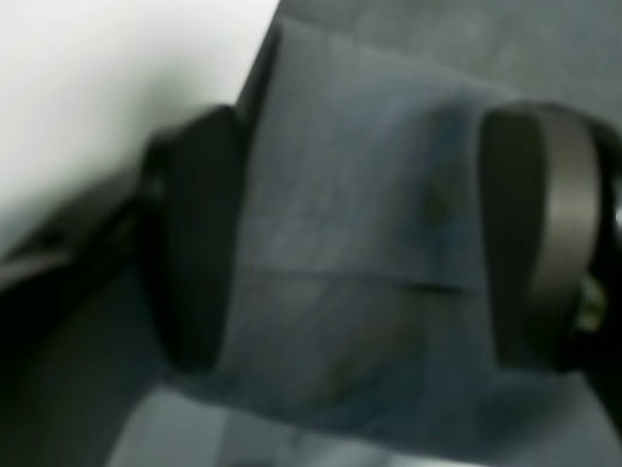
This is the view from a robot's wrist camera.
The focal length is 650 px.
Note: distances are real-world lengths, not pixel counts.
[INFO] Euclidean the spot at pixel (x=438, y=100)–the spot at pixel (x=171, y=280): 86 millimetres
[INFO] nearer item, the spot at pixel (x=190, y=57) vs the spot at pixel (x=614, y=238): The spot at pixel (x=614, y=238)
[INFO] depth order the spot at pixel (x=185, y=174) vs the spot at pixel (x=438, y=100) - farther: The spot at pixel (x=438, y=100)
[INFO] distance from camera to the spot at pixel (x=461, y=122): 148 millimetres
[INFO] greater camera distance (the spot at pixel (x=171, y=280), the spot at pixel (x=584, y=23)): The spot at pixel (x=584, y=23)
